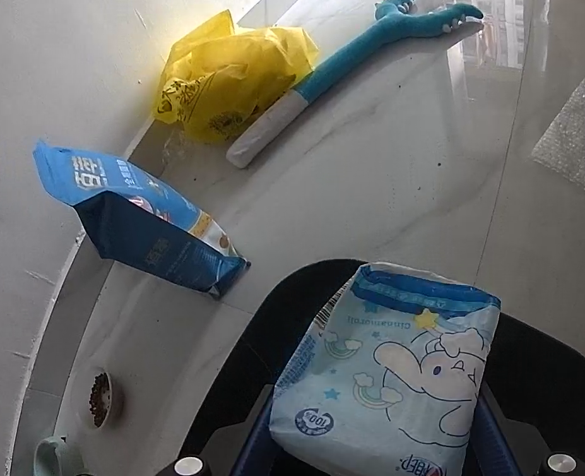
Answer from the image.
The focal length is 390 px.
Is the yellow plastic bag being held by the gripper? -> No, it's on the floor.
Work out how far the blue cartoon tissue pack at (x=394, y=386) is from the camera's viewpoint. -> 100 millimetres
I need the depth offset of point (x=401, y=48) relative to point (x=395, y=232), please. -> 209 millimetres
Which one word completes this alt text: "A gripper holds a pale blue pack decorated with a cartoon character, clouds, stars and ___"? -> Rainbows
How far away does the point at (x=565, y=418) sit from the point where this was shot? -> 148 millimetres
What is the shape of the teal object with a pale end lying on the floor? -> It is long and thin like an arm, with a claw-like hand at one end.
